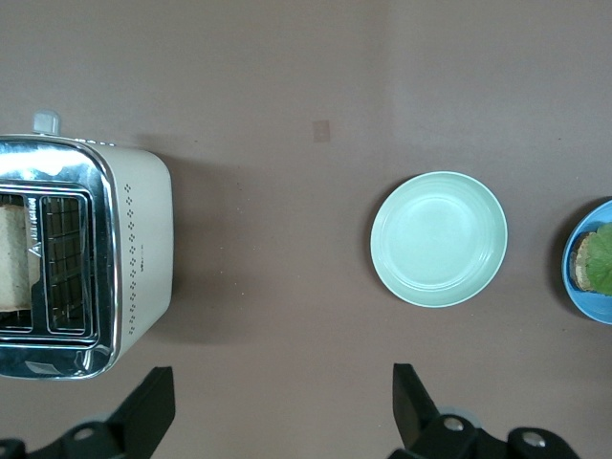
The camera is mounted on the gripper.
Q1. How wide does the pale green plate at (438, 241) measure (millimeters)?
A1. 198 mm.

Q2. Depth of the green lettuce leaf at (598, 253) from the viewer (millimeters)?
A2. 533 mm.

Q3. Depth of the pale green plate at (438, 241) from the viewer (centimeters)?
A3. 54.8 cm.

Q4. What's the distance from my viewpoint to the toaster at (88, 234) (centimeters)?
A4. 35.7 cm.

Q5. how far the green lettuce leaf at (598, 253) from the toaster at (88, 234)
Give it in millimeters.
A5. 658 mm.

